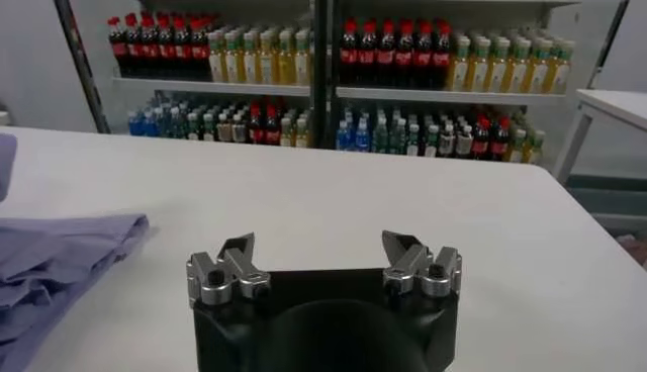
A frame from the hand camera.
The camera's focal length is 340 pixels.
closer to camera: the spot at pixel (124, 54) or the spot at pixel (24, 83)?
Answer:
spot at pixel (124, 54)
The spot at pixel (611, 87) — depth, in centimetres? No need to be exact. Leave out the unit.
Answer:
176
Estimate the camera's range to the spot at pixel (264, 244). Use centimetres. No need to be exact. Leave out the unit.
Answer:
40
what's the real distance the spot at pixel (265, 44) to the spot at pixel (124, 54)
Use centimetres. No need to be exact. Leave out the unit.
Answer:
61
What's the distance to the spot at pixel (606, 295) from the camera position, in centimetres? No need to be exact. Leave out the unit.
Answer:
34
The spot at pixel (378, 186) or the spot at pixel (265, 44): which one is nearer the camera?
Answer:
spot at pixel (378, 186)
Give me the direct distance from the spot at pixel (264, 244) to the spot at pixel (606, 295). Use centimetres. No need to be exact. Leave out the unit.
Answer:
37
